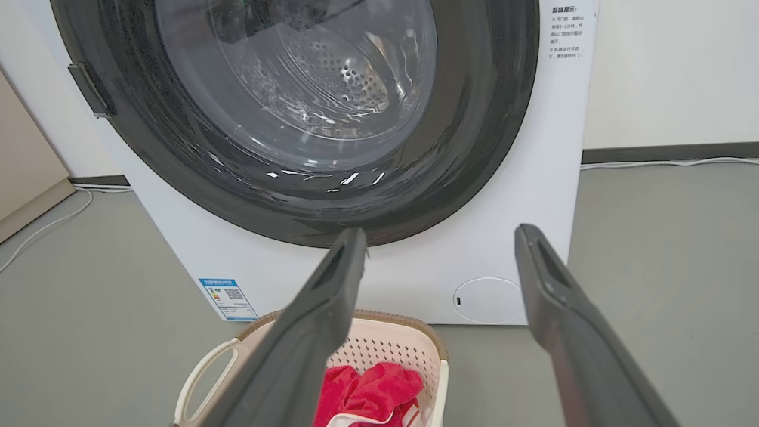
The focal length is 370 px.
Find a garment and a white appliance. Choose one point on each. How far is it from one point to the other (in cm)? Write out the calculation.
Garment: at (368, 416), depth ≈ 41.7 cm
White appliance: at (328, 57), depth ≈ 40.3 cm
Difference across the image ≈ 40.6 cm
Depth difference = 41.7 − 40.3 = 1.4 cm
Total distance = √(difference across the image² + depth difference²) = √(40.6² + 1.4²) = 40.6 cm
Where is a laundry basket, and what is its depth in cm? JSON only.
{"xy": [389, 337], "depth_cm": 48.9}
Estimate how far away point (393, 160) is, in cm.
42.1
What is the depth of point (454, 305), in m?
0.560
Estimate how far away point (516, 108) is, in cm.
35.5
